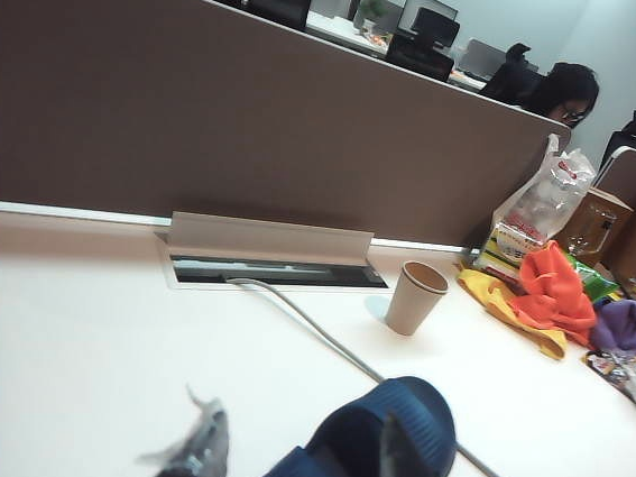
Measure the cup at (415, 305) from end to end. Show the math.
Real size ≈ 11.3 cm
Endpoints: (406, 334), (428, 266)
Size in pixels = √((428 - 406)² + (334 - 266)²) = 71 px
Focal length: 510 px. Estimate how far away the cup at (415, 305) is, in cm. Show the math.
Depth = focal length · real size / size in pixels = 510 · 11.3 / 71 = 81.2 cm
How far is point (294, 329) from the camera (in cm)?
70.6
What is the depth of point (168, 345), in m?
0.596
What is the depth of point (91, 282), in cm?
63.6
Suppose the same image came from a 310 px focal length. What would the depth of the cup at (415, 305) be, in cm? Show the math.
Depth = focal length · real size / size in pixels = 310 · 11.3 / 71 = 49.3 cm
